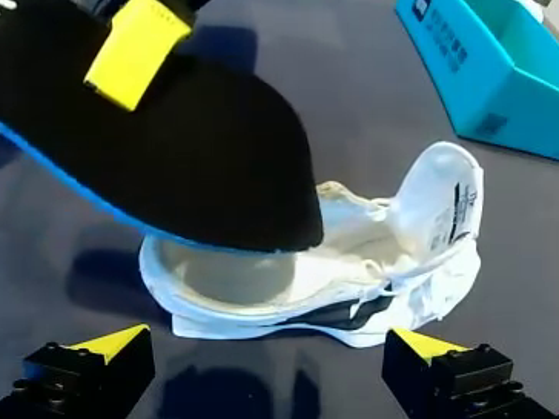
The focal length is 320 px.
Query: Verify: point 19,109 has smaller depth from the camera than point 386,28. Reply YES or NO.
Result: YES
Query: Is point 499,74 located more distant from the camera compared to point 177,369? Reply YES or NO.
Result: YES
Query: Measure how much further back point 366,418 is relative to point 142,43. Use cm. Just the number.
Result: 13.9
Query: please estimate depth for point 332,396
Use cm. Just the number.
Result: 24.1
